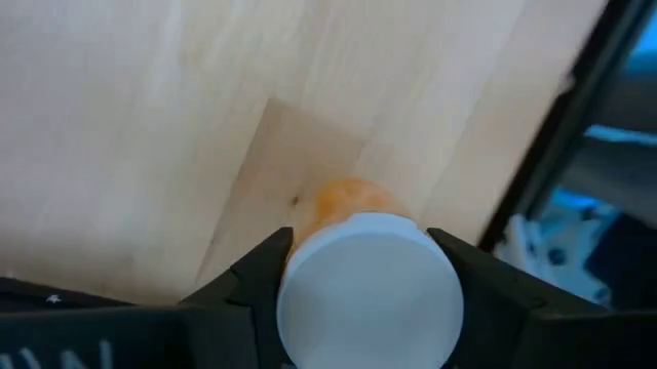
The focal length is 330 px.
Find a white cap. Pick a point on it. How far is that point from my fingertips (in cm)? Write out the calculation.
Where the fingertips would meet: at (362, 245), depth ≈ 11.0 cm
White cap: at (371, 306), depth ≈ 7.8 cm
Forward = object depth - fingertip depth = 7.8 - 11.0 = -3.2 cm
Right of the fingertips ≈ -0.1 cm
Down from the fingertips ≈ 0.9 cm
Total distance = √(forward² + right² + down²) = √((-3.2)² + (-0.1)² + 0.9²) = 3.3 cm
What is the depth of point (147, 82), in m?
0.128
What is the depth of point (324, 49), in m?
0.142
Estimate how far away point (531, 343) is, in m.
0.058
